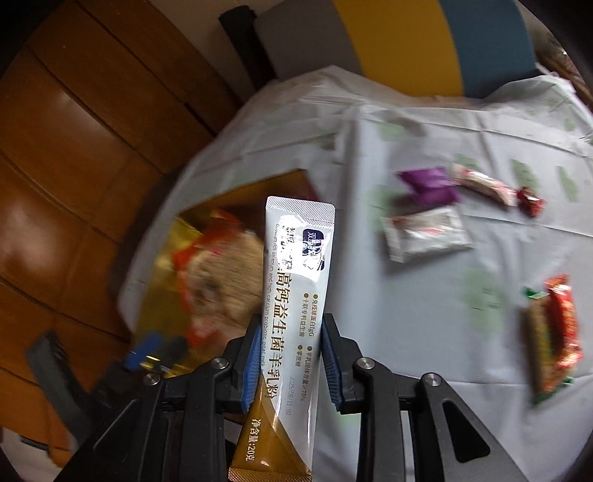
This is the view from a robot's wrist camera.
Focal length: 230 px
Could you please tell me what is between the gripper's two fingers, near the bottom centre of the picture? It is a long, slim white-and-gold sachet with Chinese writing on it.
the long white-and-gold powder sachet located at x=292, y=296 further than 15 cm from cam No.
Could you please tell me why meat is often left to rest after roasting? Resting helps the meat hold on to its juices when it is cut.
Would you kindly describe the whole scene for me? A black gripper holds a slim printed sachet above a surface covered with a pale cloth. Several small wrapped packets lie on the cloth to the right, and a golden tray or box with a clear-and-red bag sits on the left. Brown panelling is visible at the left, and a grey, yellow and blue striped backrest is at the top.
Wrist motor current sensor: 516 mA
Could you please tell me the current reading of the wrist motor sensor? 516 mA
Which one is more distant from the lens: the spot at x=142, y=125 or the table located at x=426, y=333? The spot at x=142, y=125 lies farther out.
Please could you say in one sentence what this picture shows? The picture shows a gripper holding a slim sachet over a cloth-covered surface with several small wrapped packets on it.
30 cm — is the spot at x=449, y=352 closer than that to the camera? Yes.
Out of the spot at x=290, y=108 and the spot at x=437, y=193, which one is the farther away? The spot at x=290, y=108 is more distant.
